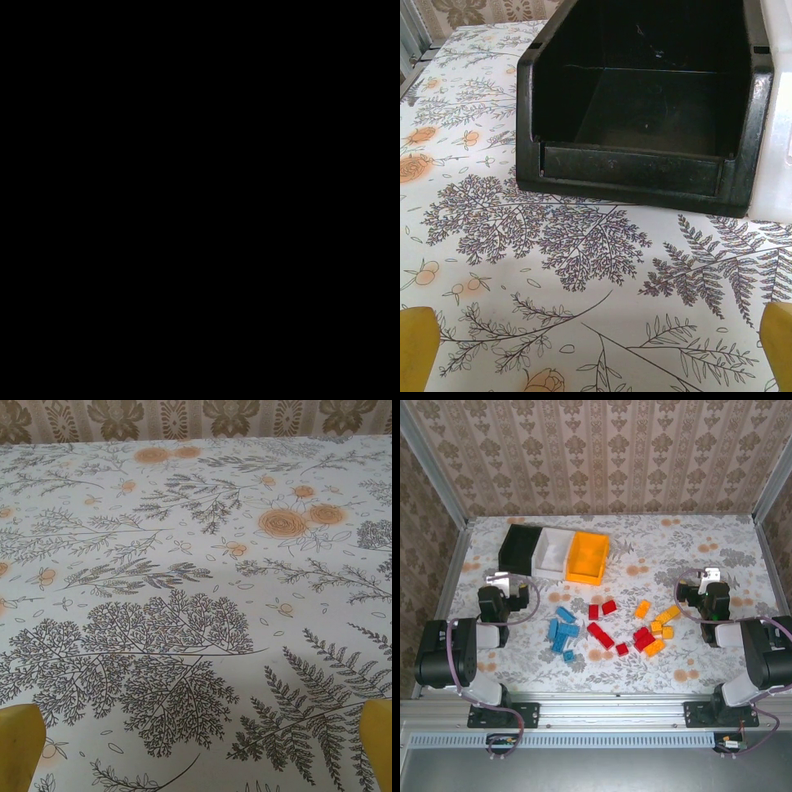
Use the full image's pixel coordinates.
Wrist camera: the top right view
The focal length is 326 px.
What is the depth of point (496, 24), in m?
0.395
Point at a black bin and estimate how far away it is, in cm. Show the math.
Position in the image: (640, 171)
Opposite edges: (516, 103), (767, 109)
Size in pixels = √((767 − 516)² + (109 − 103)²) = 251 px
True size ≈ 12.0 cm
Distance = focal length × true size ÷ size in pixels = 326 × 12.0 ÷ 251 = 15.6 cm
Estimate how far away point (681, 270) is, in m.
0.169
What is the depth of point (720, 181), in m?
0.154
